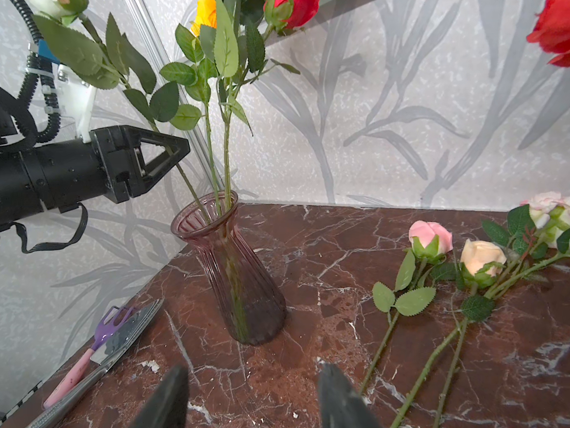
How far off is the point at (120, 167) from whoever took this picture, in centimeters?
Looks like 24.7 cm.
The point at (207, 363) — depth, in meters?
It's roughly 0.430 m from the lens.
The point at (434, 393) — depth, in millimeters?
324 mm, roughly.
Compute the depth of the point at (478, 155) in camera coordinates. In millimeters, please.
517 mm.
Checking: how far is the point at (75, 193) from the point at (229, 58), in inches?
About 7.8 in.
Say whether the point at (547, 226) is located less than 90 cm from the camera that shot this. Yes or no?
yes
